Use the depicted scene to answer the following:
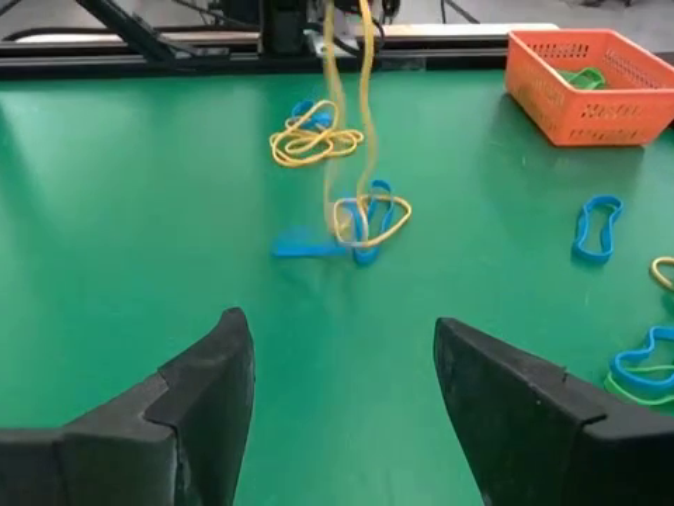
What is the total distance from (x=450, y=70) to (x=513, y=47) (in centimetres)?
8.4

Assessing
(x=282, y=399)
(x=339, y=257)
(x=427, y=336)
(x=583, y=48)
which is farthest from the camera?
(x=583, y=48)

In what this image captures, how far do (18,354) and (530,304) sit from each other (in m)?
0.288

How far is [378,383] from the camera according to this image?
0.760 ft

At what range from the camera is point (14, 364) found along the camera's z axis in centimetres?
22.4

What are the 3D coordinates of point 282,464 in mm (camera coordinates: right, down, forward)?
(-24, 93, 198)

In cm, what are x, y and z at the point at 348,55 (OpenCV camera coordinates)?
(1.2, -22.1, 51.3)

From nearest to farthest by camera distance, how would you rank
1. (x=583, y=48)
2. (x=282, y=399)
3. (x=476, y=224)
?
(x=282, y=399) → (x=476, y=224) → (x=583, y=48)

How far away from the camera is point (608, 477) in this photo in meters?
0.058

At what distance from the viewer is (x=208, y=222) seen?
1.040 feet

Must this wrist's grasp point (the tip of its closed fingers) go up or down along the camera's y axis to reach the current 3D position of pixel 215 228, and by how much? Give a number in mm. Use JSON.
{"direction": "up", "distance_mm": 36}

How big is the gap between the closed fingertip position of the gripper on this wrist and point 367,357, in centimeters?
13.8

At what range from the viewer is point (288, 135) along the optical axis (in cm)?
40.6

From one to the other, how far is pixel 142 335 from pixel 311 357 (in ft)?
0.307

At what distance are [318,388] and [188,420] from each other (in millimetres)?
173

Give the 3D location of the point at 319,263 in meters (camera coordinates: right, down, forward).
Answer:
(-0.012, 0.007, 0.293)

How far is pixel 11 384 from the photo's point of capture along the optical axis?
0.215 m

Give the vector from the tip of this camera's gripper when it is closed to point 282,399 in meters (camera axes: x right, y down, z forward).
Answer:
(-0.030, 0.053, 0.112)

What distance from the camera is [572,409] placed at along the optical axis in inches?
2.59

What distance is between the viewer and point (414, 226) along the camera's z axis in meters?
0.326

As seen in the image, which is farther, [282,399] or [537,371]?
[282,399]

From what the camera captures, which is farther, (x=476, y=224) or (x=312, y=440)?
(x=476, y=224)

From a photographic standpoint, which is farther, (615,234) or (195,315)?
(615,234)

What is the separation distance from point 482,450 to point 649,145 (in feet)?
1.470

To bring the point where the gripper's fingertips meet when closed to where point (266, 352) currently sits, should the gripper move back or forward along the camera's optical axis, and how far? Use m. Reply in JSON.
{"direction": "forward", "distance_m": 0.131}

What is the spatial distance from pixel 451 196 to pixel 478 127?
0.124m

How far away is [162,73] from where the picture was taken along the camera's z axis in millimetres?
490
